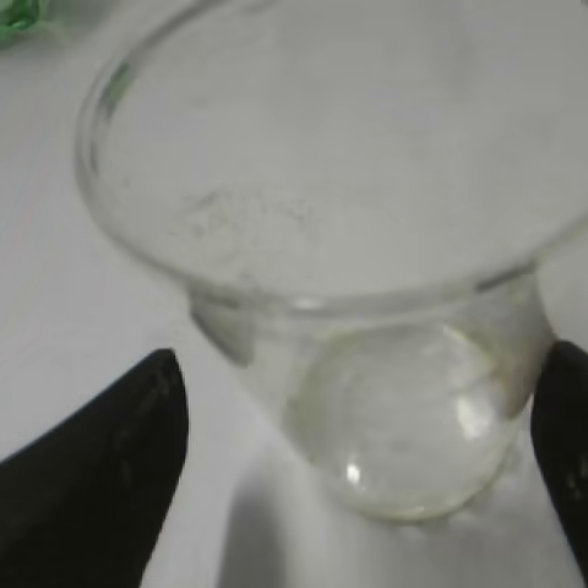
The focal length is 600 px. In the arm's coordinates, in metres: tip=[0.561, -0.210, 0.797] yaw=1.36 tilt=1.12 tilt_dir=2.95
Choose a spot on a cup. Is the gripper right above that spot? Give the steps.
Cup: pixel (377, 270)
Going straight down, the gripper lands at: (367, 454)
Offset right in the image ≈ 0.005 m
Offset up in the image ≈ 0.055 m
Image right, in the arm's axes = (cos(yaw), sin(yaw)) = (cos(1.36), sin(1.36)) = (0.209, 0.978)
Image up, in the arm's axes = (-sin(yaw), cos(yaw)) = (-0.978, 0.209)
Move = offset right × image right + offset up × image up = 0.005 × (0.209, 0.978) + 0.055 × (-0.978, 0.209) = (-0.053, 0.016) m
New position = tip + move = (0.561, -0.210) + (-0.053, 0.016) = (0.508, -0.194) m
Length of the move = √((-0.053)² + 0.016²) = 0.055 m
Lined up (within 0.02 m)? 0.055 ≥ 0.02, so no
